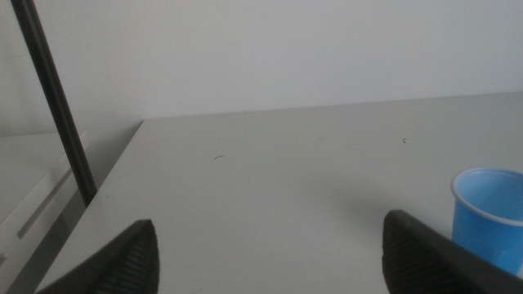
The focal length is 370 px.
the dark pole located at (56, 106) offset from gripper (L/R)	left: 9.2 in
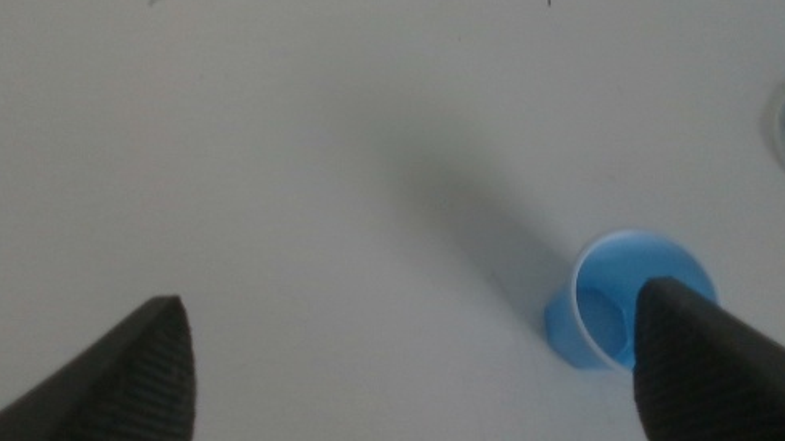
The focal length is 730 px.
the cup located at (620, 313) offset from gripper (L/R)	right: 4.6 in
